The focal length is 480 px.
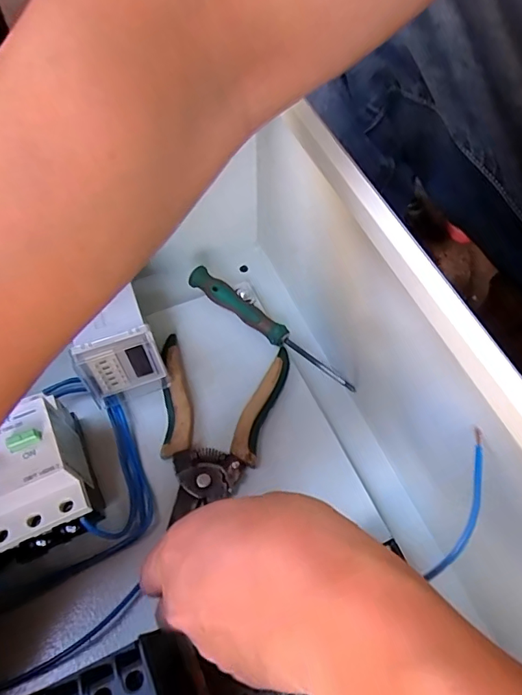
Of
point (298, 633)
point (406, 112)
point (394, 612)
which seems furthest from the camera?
point (406, 112)

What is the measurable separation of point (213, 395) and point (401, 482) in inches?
5.88

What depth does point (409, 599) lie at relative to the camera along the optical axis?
14.6 cm

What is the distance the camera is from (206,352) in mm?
373

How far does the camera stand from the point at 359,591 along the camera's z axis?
0.15 meters

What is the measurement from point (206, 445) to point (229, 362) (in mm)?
69

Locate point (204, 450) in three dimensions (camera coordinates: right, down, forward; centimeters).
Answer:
(-3.8, 7.2, 33.1)

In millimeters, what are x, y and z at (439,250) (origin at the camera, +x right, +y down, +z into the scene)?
(305, -163, 799)

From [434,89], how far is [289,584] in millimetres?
293

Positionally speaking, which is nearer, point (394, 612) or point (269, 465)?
point (394, 612)

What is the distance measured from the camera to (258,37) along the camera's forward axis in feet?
0.50

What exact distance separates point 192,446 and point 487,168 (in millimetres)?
274

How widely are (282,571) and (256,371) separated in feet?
0.66

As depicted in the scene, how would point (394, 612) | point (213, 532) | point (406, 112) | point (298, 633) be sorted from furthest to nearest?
1. point (406, 112)
2. point (213, 532)
3. point (298, 633)
4. point (394, 612)

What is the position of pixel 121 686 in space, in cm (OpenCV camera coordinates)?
(-5.6, 13.7, 19.3)

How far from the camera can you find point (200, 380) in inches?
14.17

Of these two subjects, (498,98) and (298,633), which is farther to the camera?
(498,98)

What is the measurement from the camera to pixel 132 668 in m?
0.20

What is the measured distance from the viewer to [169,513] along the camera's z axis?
316 mm

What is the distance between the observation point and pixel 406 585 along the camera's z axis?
15.0 cm

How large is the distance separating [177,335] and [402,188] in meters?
0.23

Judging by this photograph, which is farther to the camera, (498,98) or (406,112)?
(406,112)

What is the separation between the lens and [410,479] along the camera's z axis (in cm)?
32.8
